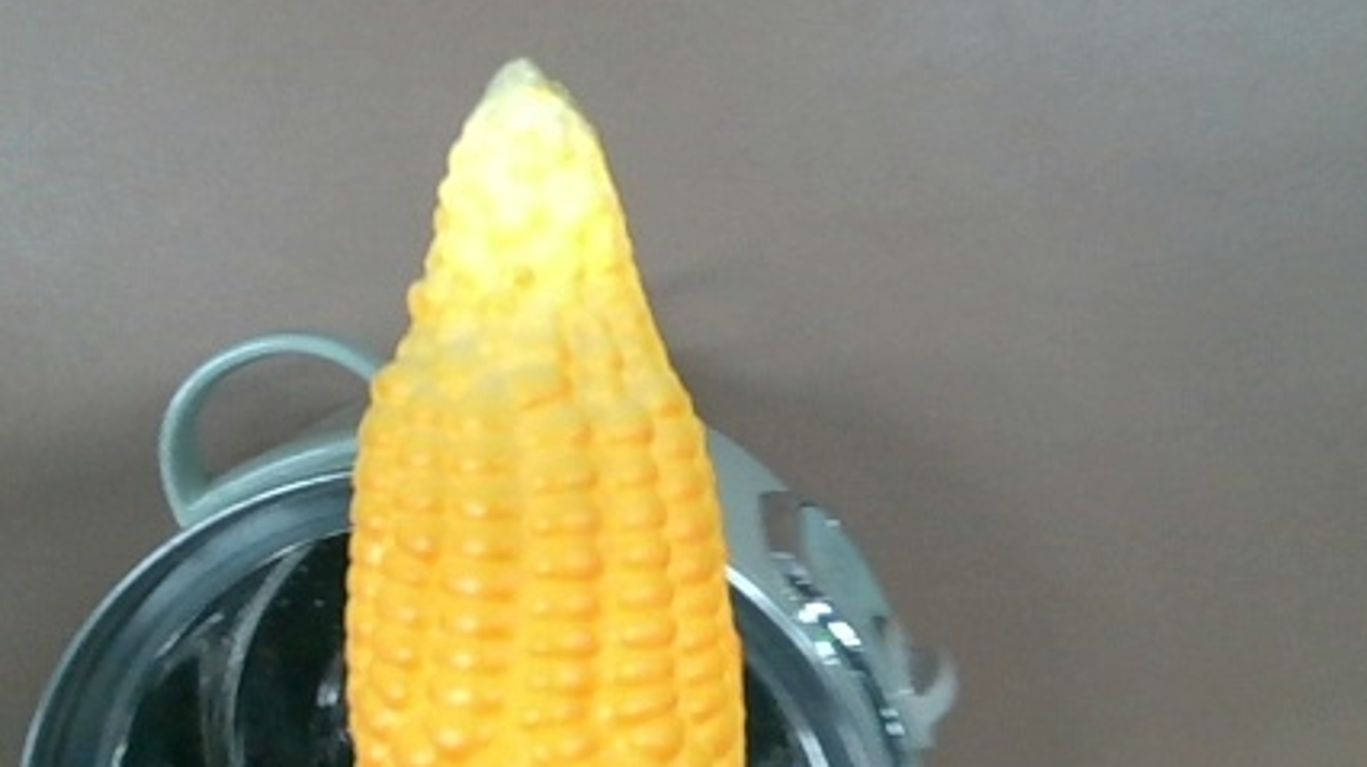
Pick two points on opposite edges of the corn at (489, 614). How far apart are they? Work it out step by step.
Real size ≈ 4.3 cm
Opposite edges: (349, 622), (727, 603)
Size in the image = √((727 − 349)² + (622 − 603)²) = 378 px
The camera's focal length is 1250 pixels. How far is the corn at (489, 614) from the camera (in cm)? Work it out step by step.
Depth = focal length × real size ÷ size in the image = 1250 × 4.3 ÷ 378 = 14.2 cm
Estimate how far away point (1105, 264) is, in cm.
40.5
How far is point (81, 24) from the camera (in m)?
0.41
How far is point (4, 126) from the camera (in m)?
0.42
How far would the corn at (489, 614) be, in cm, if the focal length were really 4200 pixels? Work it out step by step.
Depth = focal length × real size ÷ size in the image = 4200 × 4.3 ÷ 378 = 47.8 cm
